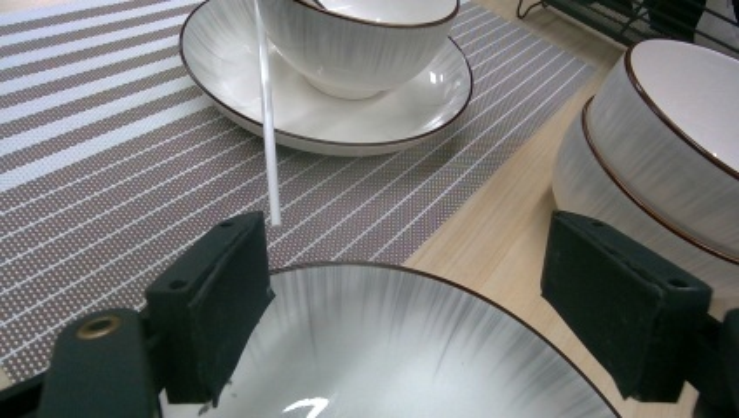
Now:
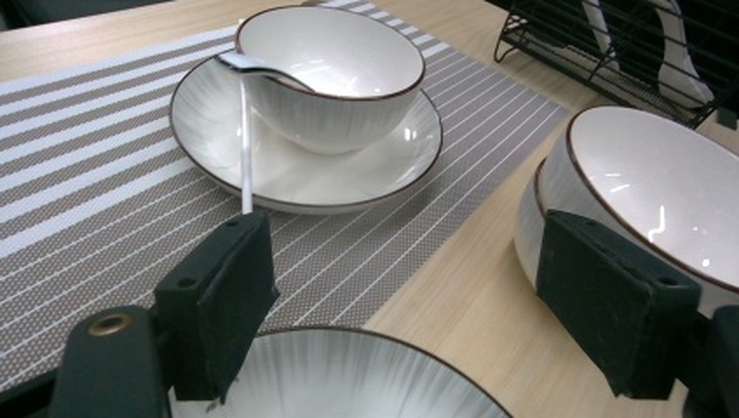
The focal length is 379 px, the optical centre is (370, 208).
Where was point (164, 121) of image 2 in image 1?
[176, 60]
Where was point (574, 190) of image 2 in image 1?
[636, 121]
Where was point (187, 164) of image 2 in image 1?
[203, 103]
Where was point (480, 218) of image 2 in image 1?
[510, 170]
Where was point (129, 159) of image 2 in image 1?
[136, 98]
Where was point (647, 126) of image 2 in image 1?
[705, 63]
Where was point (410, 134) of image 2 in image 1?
[437, 80]
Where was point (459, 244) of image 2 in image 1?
[489, 195]
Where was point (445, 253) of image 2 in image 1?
[475, 203]
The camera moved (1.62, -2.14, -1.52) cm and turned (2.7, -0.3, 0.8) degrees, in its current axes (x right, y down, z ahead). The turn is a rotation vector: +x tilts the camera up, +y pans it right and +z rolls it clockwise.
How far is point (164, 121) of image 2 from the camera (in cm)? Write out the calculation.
In image 1: (176, 60)
Lens distortion: small
Without the rotation = (176, 60) rotated by (-2.7, 0.3, -0.8) degrees = (180, 83)
Disparity in y = 83 − 121 = -38 px
Pixels from centre = 83 − 208 = -125 px
Depth = (focal length × move down − pixels from centre × move ahead) / disparity = (379 × (-2.14) − (-125) × (-1.52)) / (-38) = (-811.06 − 190) / (-38) = -1001.06 / (-38) = 26.3 cm
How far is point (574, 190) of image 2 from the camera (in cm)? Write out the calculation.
In image 1: (636, 121)
Lens distortion: small
Without the rotation = (636, 121) rotated by (-2.7, 0.3, -0.8) degrees = (635, 136)
Disparity in x = 635 − 574 = 61 px
Pixels from centre = 635 − 370 = 265 px
Depth = (focal length × move right − pixels from centre × move ahead) / disparity = (379 × 1.62 − 265 × (-1.52)) / 61 = (613.98 − (-402.8)) / 61 = 1016.78 / 61 = 16.7 cm
